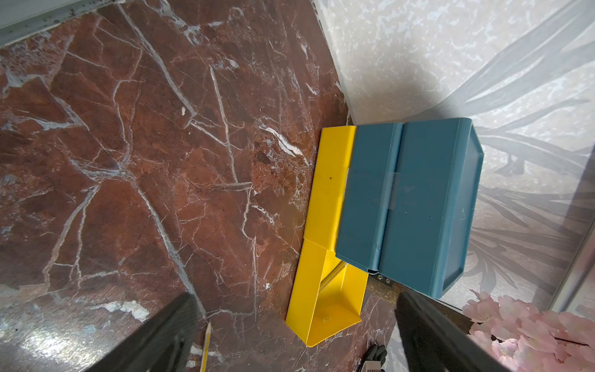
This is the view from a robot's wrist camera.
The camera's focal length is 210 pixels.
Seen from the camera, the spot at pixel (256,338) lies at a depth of 36 cm.
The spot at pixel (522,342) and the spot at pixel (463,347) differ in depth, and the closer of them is the spot at pixel (463,347).
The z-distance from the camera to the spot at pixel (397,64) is 38 cm.
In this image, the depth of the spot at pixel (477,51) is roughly 31 cm.
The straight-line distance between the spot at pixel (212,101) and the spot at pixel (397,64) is 34 cm.
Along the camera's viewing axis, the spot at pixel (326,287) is 48 cm out.
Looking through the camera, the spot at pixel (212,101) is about 26 cm away.
